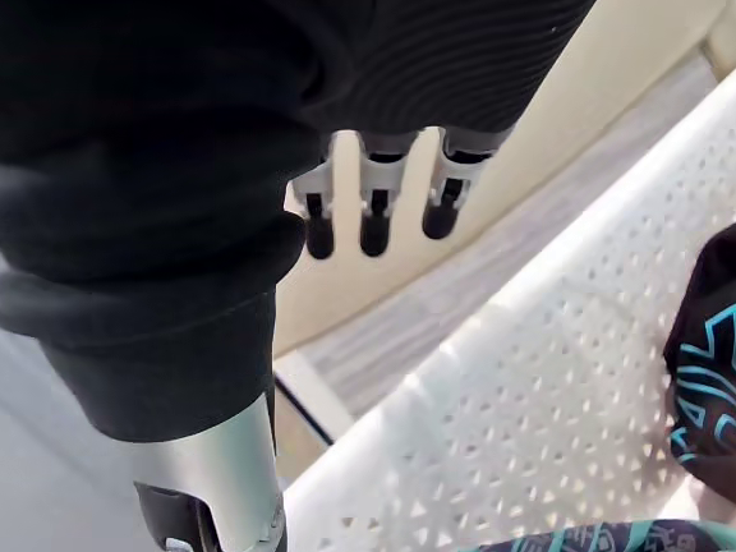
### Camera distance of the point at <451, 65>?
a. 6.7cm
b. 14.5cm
a.

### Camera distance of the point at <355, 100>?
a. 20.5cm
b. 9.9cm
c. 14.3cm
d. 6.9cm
d.

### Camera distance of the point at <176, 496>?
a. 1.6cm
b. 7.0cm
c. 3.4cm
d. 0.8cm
b.

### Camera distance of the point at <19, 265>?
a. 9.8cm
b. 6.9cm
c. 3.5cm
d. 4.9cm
d.

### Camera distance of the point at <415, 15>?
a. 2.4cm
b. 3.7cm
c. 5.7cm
c.

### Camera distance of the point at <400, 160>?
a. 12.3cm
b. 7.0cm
a.

